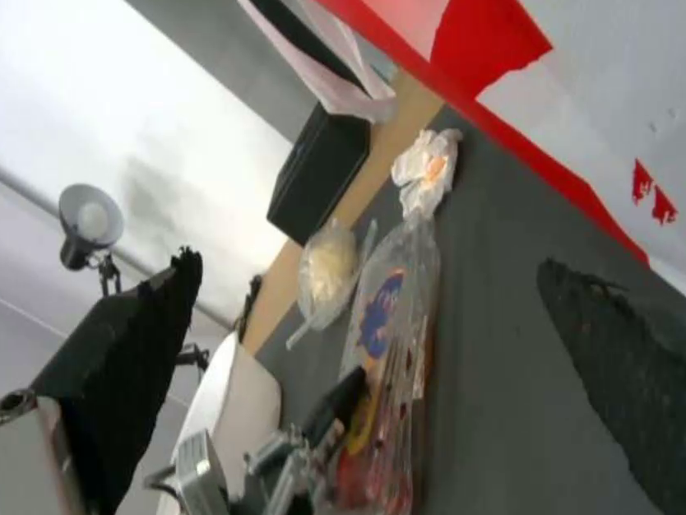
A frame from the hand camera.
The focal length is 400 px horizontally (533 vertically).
(1) I want to know how far the point at (546, 186) is from the camera. Report lengths in mm.
Solution: The camera's distance to the point at (546, 186) comes out to 295 mm.
(2) I want to know how far the point at (230, 116) is from the camera. Report lengths in mm.
Solution: The camera's distance to the point at (230, 116) comes out to 858 mm.
(3) I want to know how far the point at (178, 83) is from the camera. Report lengths in mm.
Solution: The camera's distance to the point at (178, 83) comes out to 831 mm.
(4) I want to know how far the point at (448, 222) is from the camera. Report lengths in mm.
Solution: The camera's distance to the point at (448, 222) comes out to 389 mm.
